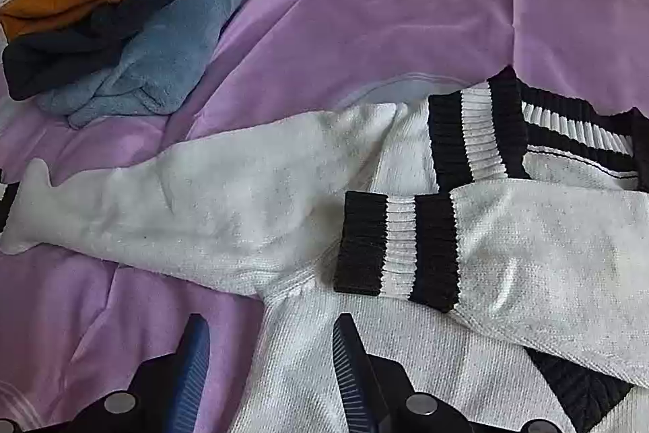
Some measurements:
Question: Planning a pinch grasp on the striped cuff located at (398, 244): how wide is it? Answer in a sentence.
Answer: Edge to edge, the striped cuff located at (398, 244) spans 6.2 centimeters.

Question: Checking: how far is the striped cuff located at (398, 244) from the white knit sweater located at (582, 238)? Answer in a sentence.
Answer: Measured in 3D, the distance from the striped cuff located at (398, 244) to the white knit sweater located at (582, 238) is 10.5 centimeters.

